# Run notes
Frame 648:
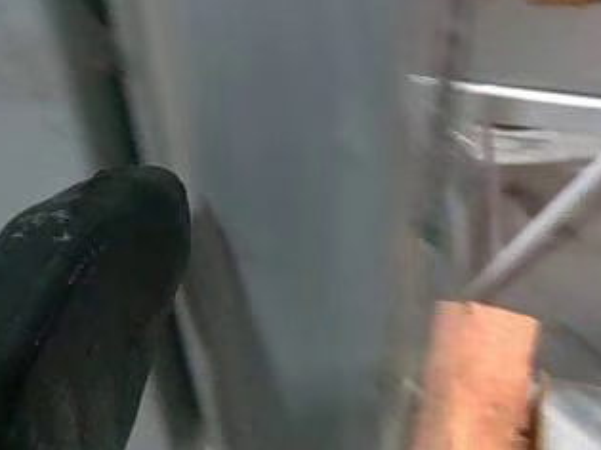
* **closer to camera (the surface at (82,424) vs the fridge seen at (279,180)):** the surface at (82,424)
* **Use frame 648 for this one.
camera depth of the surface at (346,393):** 5.2 inches
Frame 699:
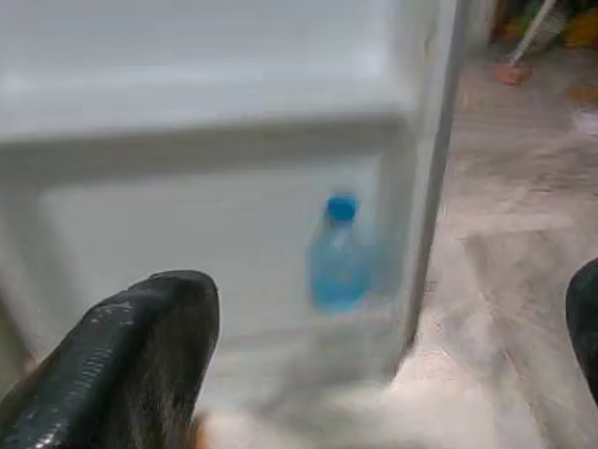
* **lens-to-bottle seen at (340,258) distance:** 21.0 inches
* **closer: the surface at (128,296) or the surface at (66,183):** the surface at (128,296)
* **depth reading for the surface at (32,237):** 18.5 inches
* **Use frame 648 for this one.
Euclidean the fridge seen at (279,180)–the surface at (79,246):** 1.5 inches
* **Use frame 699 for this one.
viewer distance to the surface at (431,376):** 39.7 inches
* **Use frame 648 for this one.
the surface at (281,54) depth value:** 3.8 inches
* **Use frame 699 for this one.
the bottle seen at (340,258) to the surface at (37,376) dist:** 18.6 inches
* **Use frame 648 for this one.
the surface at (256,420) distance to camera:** 5.4 inches
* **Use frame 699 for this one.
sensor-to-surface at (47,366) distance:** 2.7 inches
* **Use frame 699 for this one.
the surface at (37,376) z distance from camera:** 2.6 inches
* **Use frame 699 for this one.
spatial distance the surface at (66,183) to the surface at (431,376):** 29.7 inches
